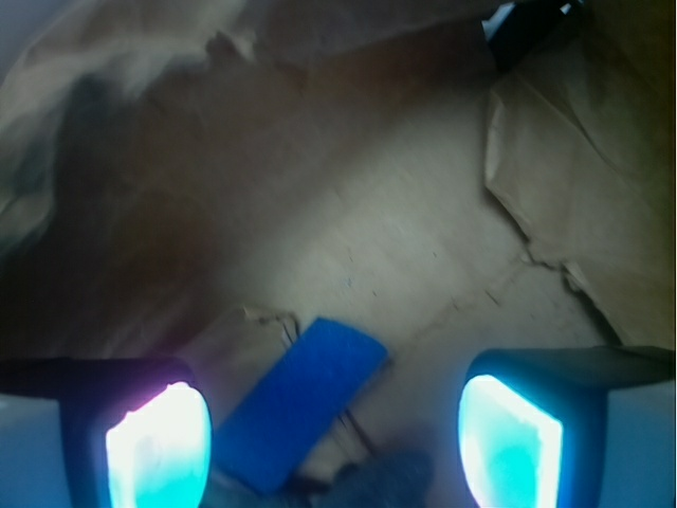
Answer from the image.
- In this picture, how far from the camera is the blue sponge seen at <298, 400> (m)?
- 0.123 m
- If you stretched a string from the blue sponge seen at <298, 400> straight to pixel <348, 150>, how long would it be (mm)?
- 102 mm
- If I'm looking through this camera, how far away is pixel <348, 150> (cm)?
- 14.8 cm
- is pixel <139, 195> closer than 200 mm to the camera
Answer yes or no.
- yes
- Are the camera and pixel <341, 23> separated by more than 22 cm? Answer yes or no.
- no
